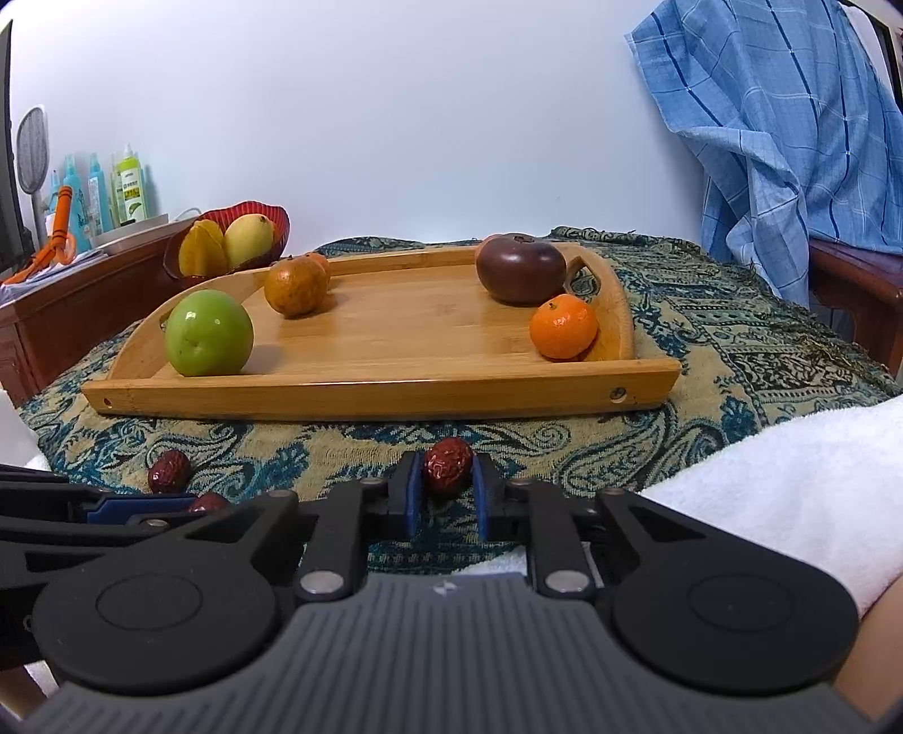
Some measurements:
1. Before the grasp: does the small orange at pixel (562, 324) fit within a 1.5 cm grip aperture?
No
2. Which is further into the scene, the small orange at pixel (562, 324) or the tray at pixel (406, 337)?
tray
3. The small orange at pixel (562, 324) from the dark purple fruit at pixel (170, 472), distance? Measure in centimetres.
21.3
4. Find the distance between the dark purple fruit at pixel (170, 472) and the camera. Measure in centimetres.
17.0
